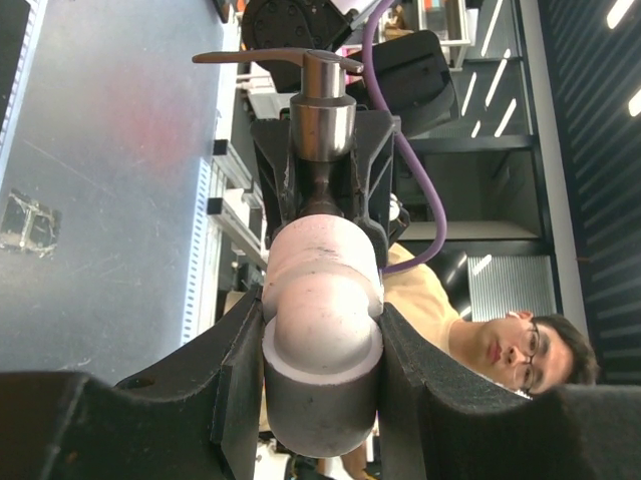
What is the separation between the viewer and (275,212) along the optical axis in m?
0.251

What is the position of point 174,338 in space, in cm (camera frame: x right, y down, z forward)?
(-19.9, 13.4, 58.6)

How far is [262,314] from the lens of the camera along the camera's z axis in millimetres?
126

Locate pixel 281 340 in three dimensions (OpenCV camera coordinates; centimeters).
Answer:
(-0.9, 2.2, 9.7)

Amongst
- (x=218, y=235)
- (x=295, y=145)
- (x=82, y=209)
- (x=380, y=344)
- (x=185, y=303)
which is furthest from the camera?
(x=218, y=235)

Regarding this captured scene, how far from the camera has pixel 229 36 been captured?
84.0cm

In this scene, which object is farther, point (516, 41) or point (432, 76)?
point (516, 41)

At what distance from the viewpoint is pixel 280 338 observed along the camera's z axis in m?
0.098

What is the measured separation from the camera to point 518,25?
4.117m

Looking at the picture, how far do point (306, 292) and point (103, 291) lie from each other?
38.8cm

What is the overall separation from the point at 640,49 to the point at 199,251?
352.1cm

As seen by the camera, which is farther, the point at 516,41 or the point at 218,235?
the point at 516,41

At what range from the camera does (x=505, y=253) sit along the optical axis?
3.956m

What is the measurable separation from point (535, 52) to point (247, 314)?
474.7 centimetres

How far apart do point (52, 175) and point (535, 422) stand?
0.421 m

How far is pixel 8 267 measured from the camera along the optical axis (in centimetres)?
32.0

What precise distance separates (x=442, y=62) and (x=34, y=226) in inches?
13.21

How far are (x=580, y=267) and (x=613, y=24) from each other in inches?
76.26

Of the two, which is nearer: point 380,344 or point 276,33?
point 380,344

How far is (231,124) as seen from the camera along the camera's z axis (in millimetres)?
844

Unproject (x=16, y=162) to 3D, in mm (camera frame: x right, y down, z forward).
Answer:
(-233, -59, 330)

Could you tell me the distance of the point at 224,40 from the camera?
806 millimetres

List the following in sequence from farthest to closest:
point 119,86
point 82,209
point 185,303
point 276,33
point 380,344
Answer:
point 185,303, point 119,86, point 82,209, point 276,33, point 380,344
